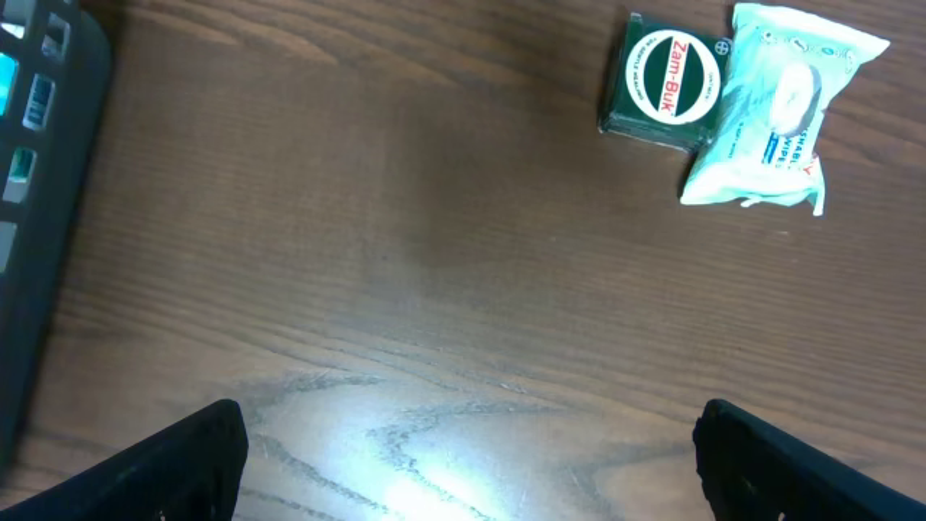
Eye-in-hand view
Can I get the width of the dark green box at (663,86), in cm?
6.4 cm
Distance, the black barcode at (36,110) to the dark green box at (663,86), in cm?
32.5 cm
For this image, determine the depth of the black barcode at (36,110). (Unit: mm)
226 mm
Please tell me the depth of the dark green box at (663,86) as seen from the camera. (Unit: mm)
266 mm
